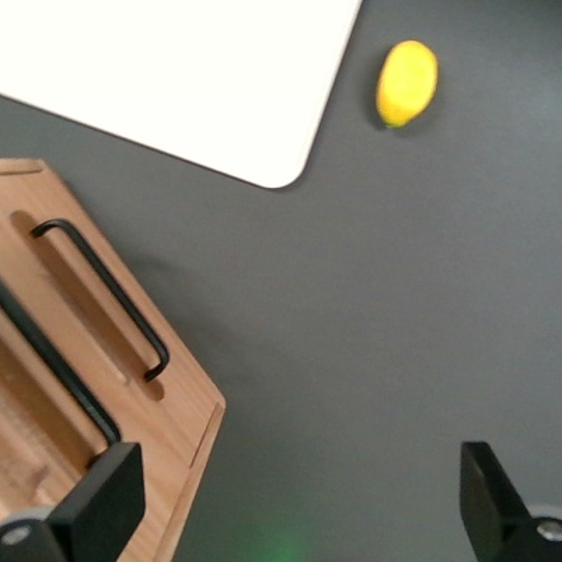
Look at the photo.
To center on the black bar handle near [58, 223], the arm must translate left.
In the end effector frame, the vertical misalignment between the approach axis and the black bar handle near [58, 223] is two inches up.
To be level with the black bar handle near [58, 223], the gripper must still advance thirteen inches.
